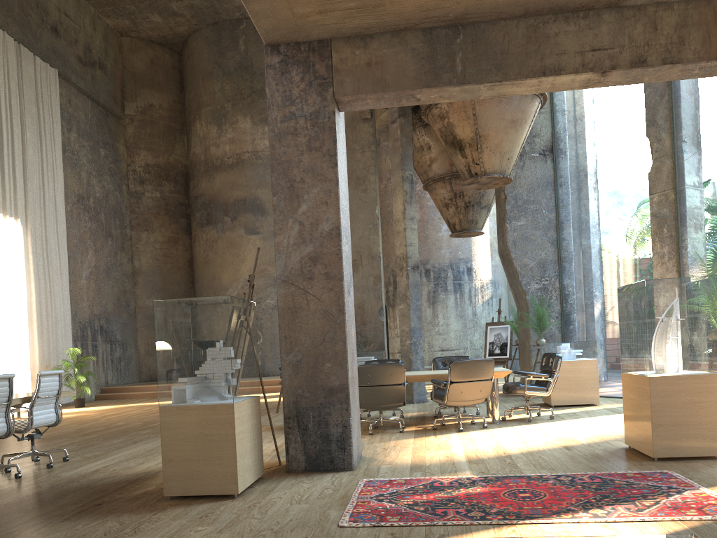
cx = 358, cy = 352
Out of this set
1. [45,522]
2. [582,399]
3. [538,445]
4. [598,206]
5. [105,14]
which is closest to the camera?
[45,522]

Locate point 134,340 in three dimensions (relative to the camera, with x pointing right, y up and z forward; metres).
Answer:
(-7.20, 0.37, 19.81)

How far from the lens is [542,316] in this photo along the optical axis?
429 inches

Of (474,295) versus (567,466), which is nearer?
(567,466)

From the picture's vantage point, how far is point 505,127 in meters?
9.39

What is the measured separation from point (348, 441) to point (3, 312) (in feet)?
36.7

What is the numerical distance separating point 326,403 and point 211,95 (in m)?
17.1

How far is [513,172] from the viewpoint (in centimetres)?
1161

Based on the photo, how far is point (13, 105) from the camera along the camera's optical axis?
14.1 meters

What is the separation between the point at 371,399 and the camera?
25.1ft

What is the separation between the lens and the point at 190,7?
1849cm

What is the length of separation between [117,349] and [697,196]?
22.3 metres

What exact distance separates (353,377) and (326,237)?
1321 mm

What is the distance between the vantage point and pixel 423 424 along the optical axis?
8450mm

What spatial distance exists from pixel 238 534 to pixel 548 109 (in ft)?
34.5

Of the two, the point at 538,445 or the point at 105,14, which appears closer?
the point at 538,445

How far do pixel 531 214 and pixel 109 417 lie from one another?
8.97 metres

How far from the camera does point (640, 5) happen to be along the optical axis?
17.0ft

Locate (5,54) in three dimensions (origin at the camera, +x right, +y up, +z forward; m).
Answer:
(-8.00, 6.73, 13.94)

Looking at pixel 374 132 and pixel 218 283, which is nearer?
pixel 374 132

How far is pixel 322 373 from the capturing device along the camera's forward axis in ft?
18.1

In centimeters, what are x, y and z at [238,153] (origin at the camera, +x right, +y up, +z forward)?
(-377, 622, 1930)

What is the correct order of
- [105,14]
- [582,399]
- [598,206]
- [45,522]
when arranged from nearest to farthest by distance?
[45,522] < [582,399] < [105,14] < [598,206]
